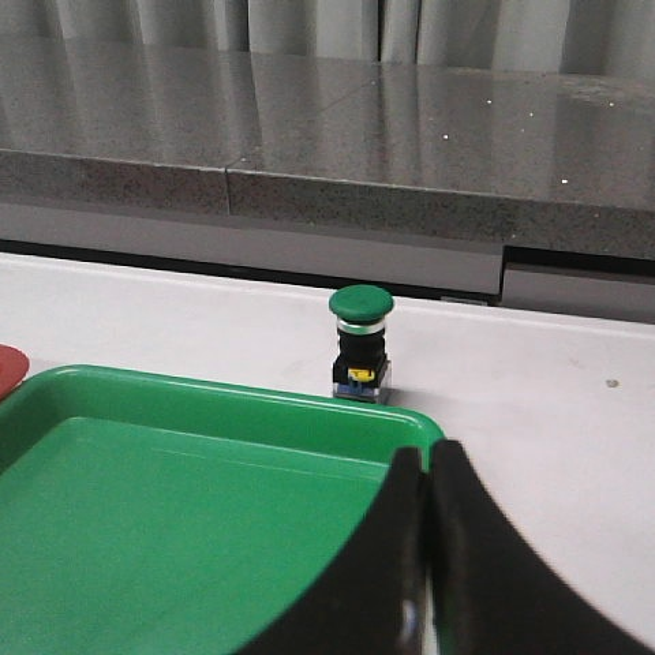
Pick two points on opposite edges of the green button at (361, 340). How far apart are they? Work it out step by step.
True span ≈ 6.9 cm
Edge pixels: (361, 285), (361, 400)
Span in the image = 400 - 285 = 115 px
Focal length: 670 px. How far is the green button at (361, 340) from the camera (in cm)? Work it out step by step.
Depth = focal length * true span / span in the image = 670 * 6.9 / 115 = 40.2 cm
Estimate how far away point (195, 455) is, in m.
0.382
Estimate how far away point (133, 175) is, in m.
0.545
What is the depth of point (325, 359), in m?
0.477
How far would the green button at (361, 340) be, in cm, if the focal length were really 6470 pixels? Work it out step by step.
Depth = focal length * true span / span in the image = 6470 * 6.9 / 115 = 388.2 cm
